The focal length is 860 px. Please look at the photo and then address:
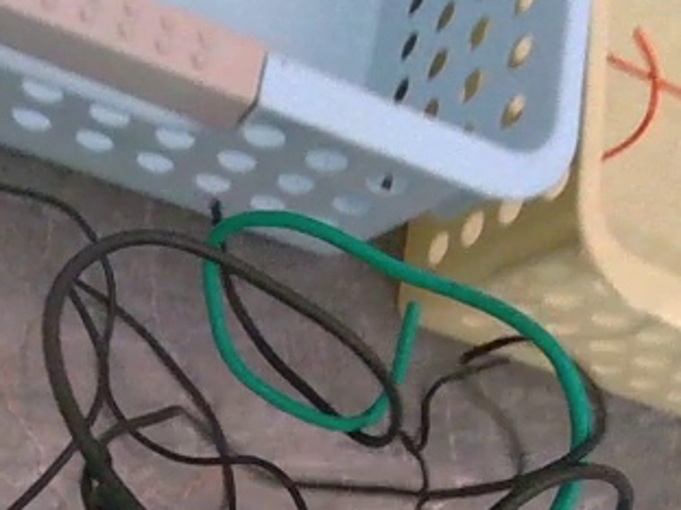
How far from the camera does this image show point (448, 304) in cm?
23.0

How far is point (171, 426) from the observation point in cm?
20.6

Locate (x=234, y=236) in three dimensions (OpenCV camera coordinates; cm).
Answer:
(-2.9, -0.5, 23.0)

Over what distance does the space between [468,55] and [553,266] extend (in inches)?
2.30

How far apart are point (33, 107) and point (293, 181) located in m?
0.06

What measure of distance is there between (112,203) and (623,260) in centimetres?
12.0

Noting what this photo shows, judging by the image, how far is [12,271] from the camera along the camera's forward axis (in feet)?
0.65

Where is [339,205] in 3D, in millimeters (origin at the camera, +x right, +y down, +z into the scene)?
(-1, -11, 205)

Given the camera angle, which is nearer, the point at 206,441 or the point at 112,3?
the point at 112,3

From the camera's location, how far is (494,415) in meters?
0.26

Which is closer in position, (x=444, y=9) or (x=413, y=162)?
(x=413, y=162)

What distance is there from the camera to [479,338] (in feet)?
0.81

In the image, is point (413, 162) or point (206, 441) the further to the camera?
point (206, 441)

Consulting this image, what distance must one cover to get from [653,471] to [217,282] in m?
0.15

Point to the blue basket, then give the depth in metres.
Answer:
[361,129], 0.153 metres

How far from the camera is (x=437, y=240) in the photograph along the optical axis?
23.5 centimetres

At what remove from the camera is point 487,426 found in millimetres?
253

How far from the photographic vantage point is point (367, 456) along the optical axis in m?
0.23
